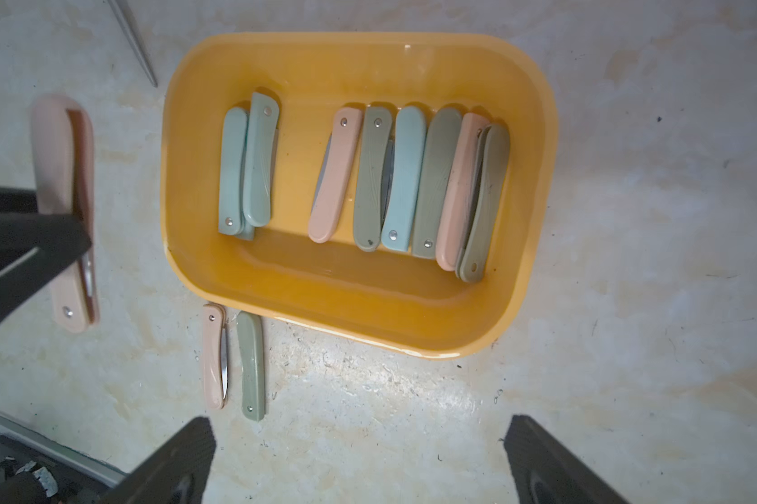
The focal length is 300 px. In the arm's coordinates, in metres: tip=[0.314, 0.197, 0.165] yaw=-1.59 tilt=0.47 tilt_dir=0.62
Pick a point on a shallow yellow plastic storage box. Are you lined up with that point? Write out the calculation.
Shallow yellow plastic storage box: pixel (382, 298)
Where the gripper would land: (419, 297)
Gap right in the picture ≈ -0.028 m
Gap up in the picture ≈ -0.002 m
Picture right, in the arm's axes = (cos(yaw), sin(yaw)) = (cos(-1.59), sin(-1.59)) = (-0.019, -1.000)
Picture up, in the arm's axes = (-sin(yaw), cos(yaw)) = (1.000, -0.019)
Move = gap right · picture right + gap up · picture up = -0.028 · (-0.019, -1.000) + (-0.002) · (1.000, -0.019) = (-0.001, 0.028) m
Goal = tip + move = (0.314, 0.197) + (-0.001, 0.028) = (0.313, 0.225) m
Distance to move = √((-0.001)² + 0.028²) = 0.028 m
Lined up (within 0.02 m)? 0.028 ≥ 0.02, so no
